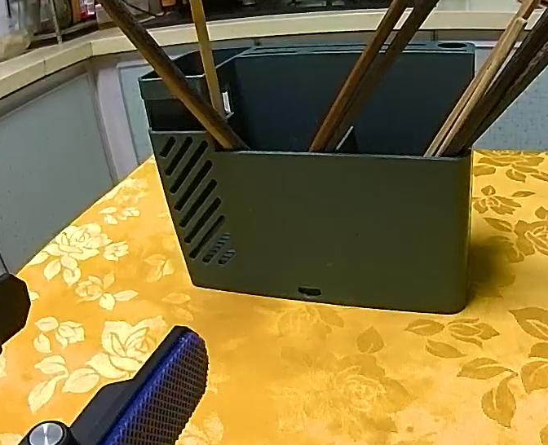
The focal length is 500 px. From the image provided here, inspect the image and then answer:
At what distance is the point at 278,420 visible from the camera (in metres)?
0.268

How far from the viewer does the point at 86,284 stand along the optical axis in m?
0.418

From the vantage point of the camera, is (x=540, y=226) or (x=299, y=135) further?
(x=540, y=226)

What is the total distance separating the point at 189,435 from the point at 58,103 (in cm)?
98.4

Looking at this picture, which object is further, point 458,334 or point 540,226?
point 540,226

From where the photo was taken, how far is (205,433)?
10.50 inches

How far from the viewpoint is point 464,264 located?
0.297m

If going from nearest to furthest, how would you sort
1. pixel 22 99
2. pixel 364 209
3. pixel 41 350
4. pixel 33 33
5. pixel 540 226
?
pixel 364 209, pixel 41 350, pixel 540 226, pixel 22 99, pixel 33 33

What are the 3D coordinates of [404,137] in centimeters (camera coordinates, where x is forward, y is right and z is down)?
(30.7, 8.2, -5.4)

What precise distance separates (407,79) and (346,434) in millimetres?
209

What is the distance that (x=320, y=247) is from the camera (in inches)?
12.79

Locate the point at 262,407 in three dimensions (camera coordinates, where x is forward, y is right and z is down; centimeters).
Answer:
(27.9, -1.1, 10.6)

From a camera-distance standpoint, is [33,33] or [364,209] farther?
[33,33]

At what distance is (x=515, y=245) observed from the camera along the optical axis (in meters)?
0.364

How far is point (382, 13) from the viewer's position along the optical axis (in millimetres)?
904

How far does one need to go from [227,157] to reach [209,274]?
104 mm

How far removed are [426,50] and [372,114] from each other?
0.178 feet

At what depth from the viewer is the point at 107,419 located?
78 mm

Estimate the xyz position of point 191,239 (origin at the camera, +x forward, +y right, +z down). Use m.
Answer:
(0.372, -0.062, 0.013)

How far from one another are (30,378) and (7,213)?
724mm

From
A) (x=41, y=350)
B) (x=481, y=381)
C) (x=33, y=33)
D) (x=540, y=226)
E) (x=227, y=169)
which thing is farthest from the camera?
(x=33, y=33)

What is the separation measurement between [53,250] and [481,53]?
81.5 centimetres

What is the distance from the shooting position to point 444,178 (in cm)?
26.6
